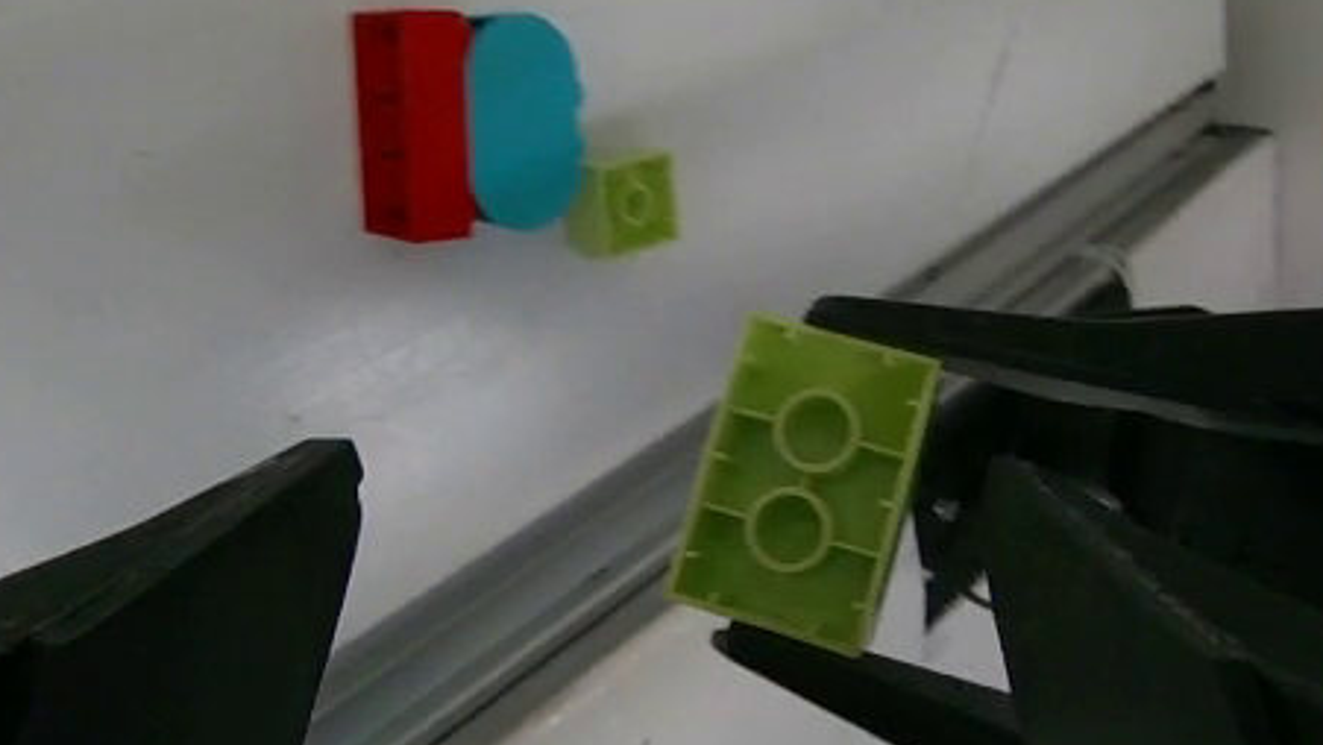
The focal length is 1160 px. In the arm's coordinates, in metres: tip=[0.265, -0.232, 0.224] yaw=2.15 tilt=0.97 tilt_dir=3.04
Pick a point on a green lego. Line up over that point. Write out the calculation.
Green lego: pixel (811, 459)
Spot straight below the gripper: (145, 294)
Error right in the picture: about 0.036 m
Error up in the picture: about -0.007 m
Picture right, in the arm's axes = (cos(yaw), sin(yaw)) = (cos(2.15), sin(2.15)) = (-0.547, 0.837)
Picture up, in the arm's axes = (-sin(yaw), cos(yaw)) = (-0.837, -0.547)
Move = error right * picture right + error up * picture up = 0.036 * (-0.547, 0.837) + (-0.007) * (-0.837, -0.547) = (-0.014, 0.034) m
Goal = tip + move = (0.265, -0.232) + (-0.014, 0.034) = (0.251, -0.198) m
Distance to move = sqrt((-0.014)^2 + 0.034^2) = 0.037 m
Lined up before the move (within 0.02 m)? 0.037 >= 0.02, so no
